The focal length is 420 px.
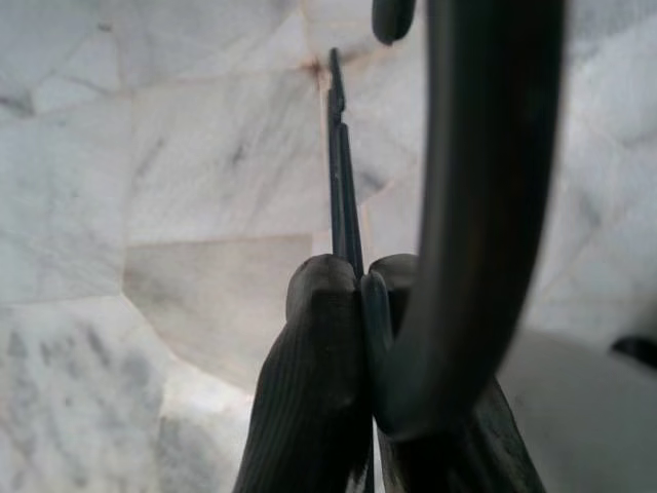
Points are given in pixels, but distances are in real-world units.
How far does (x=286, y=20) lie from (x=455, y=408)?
79.5 centimetres

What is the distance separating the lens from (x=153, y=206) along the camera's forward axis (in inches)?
28.09

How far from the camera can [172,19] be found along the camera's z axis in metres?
0.788

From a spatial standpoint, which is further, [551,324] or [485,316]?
[551,324]

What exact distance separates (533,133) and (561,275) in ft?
2.017

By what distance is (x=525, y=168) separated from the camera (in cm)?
7.5

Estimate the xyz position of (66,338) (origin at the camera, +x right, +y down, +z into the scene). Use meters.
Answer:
(-0.453, 0.154, 0.692)

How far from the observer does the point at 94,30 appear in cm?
82.2

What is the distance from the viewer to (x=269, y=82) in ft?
2.348

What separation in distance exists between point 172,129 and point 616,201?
2.407 feet

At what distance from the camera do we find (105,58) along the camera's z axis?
2.643 feet

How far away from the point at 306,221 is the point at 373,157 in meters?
0.149

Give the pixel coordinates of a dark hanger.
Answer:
[482, 205]

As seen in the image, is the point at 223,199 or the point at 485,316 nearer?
the point at 485,316

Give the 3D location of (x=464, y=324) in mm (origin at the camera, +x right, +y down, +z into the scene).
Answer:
(22, 13, 70)

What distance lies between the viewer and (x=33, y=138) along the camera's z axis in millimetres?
799

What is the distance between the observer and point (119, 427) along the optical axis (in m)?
0.660

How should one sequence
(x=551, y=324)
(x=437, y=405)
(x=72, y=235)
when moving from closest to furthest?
1. (x=437, y=405)
2. (x=551, y=324)
3. (x=72, y=235)
